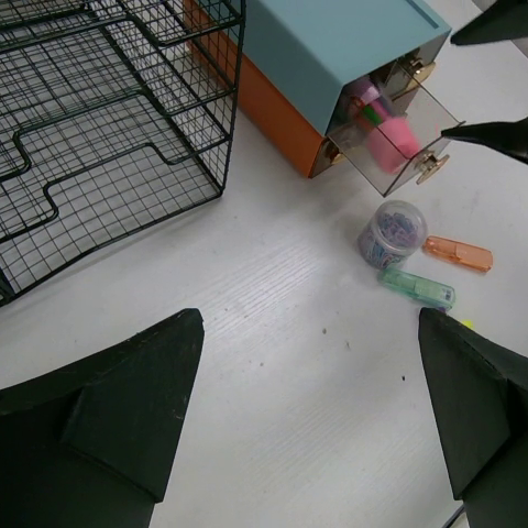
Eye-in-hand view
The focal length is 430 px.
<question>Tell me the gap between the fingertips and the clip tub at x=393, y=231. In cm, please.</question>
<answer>31.1 cm</answer>
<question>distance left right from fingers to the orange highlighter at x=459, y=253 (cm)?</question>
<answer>16.3 cm right</answer>
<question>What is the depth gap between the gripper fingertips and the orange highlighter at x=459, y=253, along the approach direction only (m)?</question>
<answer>0.246 m</answer>
